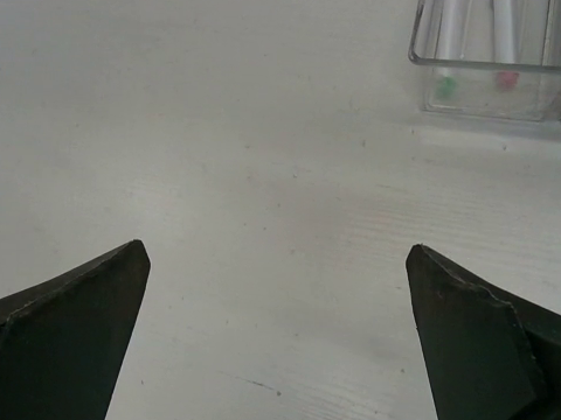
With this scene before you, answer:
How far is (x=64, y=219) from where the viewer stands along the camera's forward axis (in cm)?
33.9

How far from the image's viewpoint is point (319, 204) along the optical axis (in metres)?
0.285

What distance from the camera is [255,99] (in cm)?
31.4

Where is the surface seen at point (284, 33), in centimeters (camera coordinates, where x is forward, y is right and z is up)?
(31.8, 0.3, 12.4)

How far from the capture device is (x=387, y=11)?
0.299m

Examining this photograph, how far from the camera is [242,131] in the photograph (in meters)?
0.311

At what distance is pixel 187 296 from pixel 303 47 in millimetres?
185

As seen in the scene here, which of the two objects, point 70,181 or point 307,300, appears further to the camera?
point 70,181

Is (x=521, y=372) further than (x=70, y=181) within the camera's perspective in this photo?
No

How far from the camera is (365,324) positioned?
0.860 feet

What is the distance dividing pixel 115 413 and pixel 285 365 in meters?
0.118

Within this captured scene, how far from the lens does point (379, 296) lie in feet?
0.863

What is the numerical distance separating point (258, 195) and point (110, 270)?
0.587 ft

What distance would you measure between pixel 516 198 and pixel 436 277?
0.533 ft

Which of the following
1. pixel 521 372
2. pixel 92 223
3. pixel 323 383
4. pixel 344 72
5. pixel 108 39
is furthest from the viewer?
pixel 108 39

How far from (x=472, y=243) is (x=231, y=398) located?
0.168 metres

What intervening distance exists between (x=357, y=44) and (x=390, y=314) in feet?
0.574

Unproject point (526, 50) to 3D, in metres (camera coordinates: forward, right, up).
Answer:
(0.266, 0.148, 0.096)

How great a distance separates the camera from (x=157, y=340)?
29.7cm

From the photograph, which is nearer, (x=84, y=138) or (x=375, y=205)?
(x=375, y=205)

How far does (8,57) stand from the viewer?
391 mm

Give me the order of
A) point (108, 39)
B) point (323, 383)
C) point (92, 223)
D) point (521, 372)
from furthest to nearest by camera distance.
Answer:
point (108, 39)
point (92, 223)
point (323, 383)
point (521, 372)

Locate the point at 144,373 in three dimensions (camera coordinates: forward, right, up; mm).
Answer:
(295, -87, -105)
